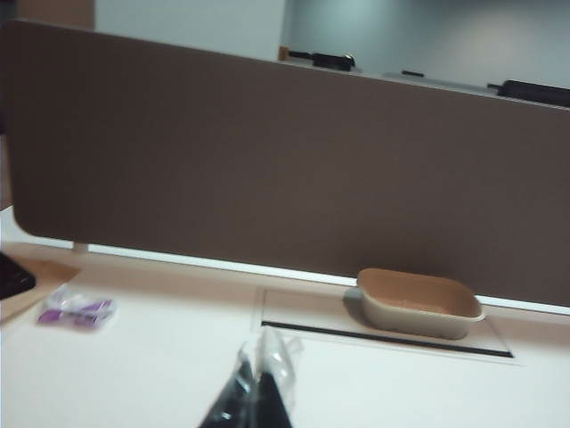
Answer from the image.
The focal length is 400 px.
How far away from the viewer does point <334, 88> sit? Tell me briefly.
I'd estimate 561 mm.
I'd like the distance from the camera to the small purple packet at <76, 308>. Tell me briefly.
About 530 mm.
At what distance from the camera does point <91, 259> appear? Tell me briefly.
Around 667 mm.
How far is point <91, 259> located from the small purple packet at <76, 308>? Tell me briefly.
Approximately 154 mm.
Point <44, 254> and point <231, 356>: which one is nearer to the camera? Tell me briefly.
Point <231, 356> is closest.
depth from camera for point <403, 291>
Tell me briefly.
Roughly 674 mm from the viewpoint.
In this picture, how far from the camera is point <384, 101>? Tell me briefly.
Maybe 566 mm.
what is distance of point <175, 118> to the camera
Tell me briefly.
Roughly 582 mm.
